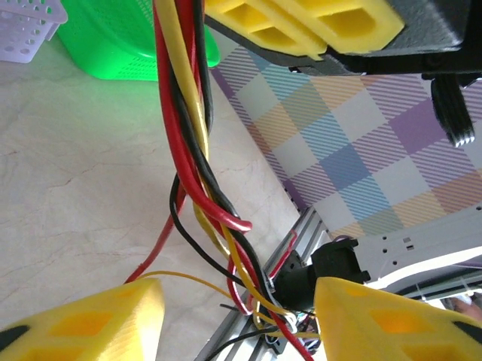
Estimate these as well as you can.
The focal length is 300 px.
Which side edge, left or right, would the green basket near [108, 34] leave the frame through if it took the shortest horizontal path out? left
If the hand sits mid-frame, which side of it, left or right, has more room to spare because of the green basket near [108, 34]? right
